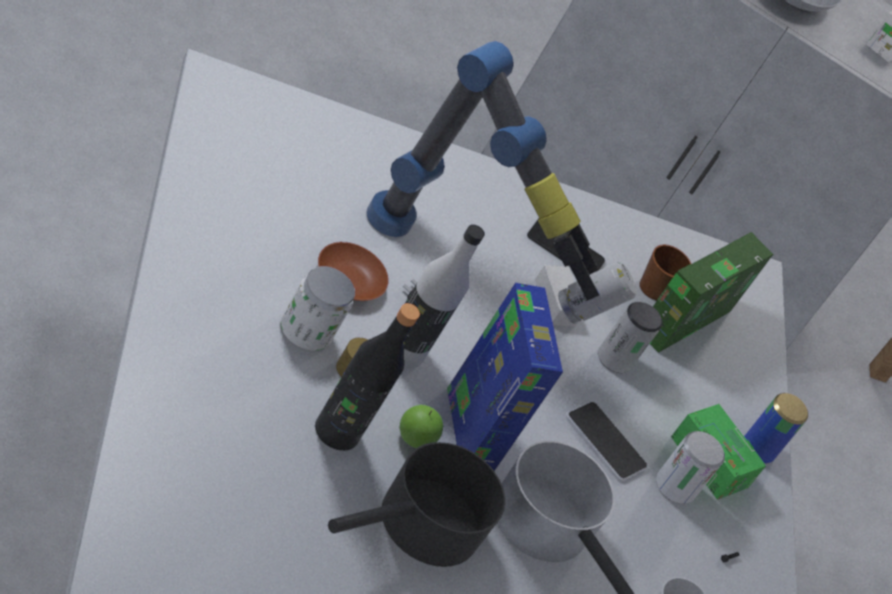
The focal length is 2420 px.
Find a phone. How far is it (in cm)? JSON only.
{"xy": [607, 441], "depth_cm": 400.4}
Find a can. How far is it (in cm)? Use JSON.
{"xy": [630, 337], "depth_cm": 406.7}
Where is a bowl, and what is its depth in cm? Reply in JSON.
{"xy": [357, 268], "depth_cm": 403.8}
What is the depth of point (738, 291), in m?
4.28
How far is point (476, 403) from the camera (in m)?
3.83
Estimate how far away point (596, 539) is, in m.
3.73
